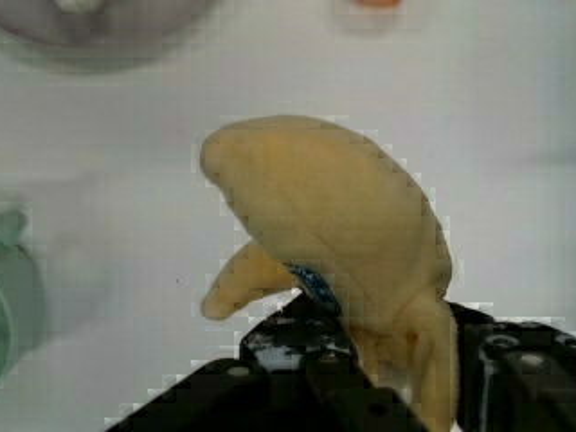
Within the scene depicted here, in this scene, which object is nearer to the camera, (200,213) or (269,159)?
(269,159)

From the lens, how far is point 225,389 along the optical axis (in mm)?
100

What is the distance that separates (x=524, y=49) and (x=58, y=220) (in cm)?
38.1

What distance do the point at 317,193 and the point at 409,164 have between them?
31.4cm

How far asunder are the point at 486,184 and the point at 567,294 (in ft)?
0.333

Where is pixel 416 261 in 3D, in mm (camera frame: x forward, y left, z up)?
(137, -31, -11)

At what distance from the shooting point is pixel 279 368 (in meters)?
0.114

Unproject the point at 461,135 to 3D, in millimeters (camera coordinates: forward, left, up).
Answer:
(432, -133, 61)

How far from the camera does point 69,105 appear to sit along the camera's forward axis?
421 mm

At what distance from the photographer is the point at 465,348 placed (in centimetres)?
13.8

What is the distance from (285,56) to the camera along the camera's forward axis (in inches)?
16.84

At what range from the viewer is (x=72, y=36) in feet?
1.387

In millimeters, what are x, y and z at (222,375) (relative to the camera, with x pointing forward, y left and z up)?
(105, 12, -30)

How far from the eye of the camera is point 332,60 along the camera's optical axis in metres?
0.429

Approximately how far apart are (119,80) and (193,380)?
14.28 inches

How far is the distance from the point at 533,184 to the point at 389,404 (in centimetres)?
38.5

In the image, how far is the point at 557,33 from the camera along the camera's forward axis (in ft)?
1.422

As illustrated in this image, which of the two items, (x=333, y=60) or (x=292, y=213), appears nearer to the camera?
(x=292, y=213)

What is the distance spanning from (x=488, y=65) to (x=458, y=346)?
343 millimetres

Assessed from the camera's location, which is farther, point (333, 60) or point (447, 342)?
point (333, 60)

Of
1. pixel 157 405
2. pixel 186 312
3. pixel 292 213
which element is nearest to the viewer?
pixel 157 405

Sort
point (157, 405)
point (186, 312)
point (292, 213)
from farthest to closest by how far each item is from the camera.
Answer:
point (186, 312) → point (292, 213) → point (157, 405)

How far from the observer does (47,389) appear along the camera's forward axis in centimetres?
41.3
